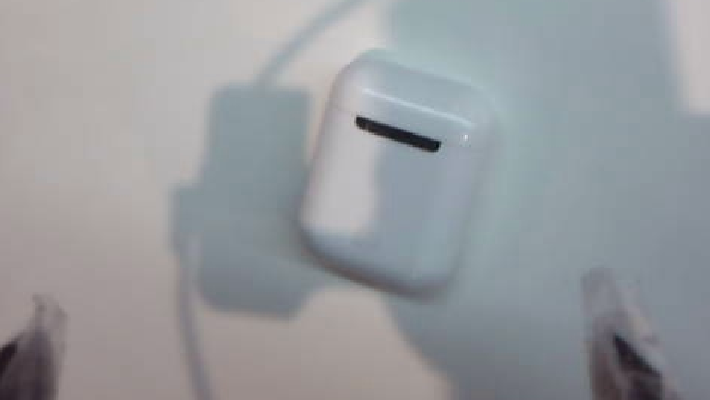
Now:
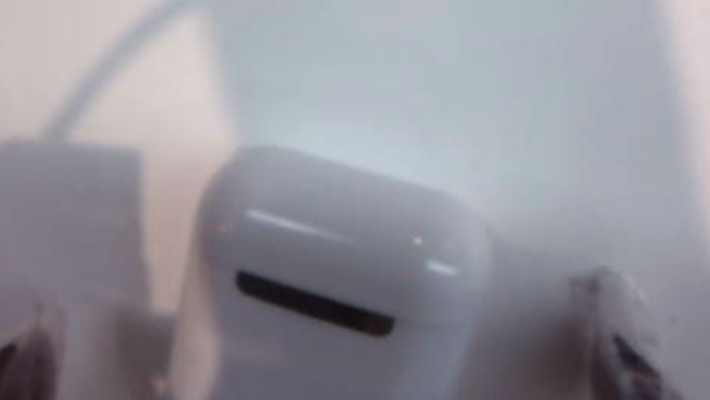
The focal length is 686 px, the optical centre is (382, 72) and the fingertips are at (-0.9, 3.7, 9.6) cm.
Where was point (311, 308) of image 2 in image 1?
[394, 139]
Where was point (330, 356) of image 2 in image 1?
[403, 165]
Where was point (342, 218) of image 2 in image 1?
[413, 93]
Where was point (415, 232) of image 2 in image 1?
[452, 100]
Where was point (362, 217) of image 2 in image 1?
[423, 92]
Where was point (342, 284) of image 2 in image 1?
[412, 124]
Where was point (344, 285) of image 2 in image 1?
[412, 125]
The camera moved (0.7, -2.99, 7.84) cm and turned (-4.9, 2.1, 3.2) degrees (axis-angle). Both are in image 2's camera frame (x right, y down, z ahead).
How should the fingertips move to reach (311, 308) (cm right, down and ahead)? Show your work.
In image 1: (394, 139)
Lens distortion: small
With the camera's turn undone = (394, 139) rotated by (4.9, -2.1, -3.2) degrees = (371, 80)
Parallax in y = 80 - 308 = -228 px
Pixels from centre = 80 - 72 = 8 px
Depth = (focal length × move down - pixels from centre × move ahead) / parallax = (686 × (-2.99) - 8 × 7.84) / (-228) = (-2051.14 - 62.72) / (-228) = -2113.86 / (-228) = 9.3 cm
Right of the camera = (x - centre x) × depth / focal length = (311 - 382) × 9.3 / 686 = -1.0 cm
Down from the camera = (y - centre y) × depth / focal length = (308 - 72) × 9.3 / 686 = 3.2 cm
From the fingertips = (right, down, depth) - fingertips = (-1.0, 3.2, 9.3) - (-0.9, 3.7, 9.6) = (-0.1, -0.5, -0.3) cm
Between the fingers? yes
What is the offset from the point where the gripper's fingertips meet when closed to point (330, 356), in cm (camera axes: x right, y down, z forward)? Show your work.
In image 1: (403, 165)
Lens distortion: small
With the camera's turn undone = (403, 165) rotated by (4.9, -2.1, -3.2) degrees = (381, 105)
Parallax in y = 105 - 356 = -251 px
Pixels from centre = 105 - 72 = 33 px
Depth = (focal length × move down - pixels from centre × move ahead) / parallax = (686 × (-2.99) - 33 × 7.84) / (-251) = (-2051.14 - 258.72) / (-251) = -2309.86 / (-251) = 9.2 cm
Right of the camera = (x - centre x) × depth / focal length = (330 - 382) × 9.2 / 686 = -0.7 cm
Down from the camera = (y - centre y) × depth / focal length = (356 - 72) × 9.2 / 686 = 3.8 cm
From the fingertips = (right, down, depth) - fingertips = (-0.7, 3.8, 9.2) - (-0.9, 3.7, 9.6) = (0.2, 0.1, -0.4) cm
Between the fingers? yes
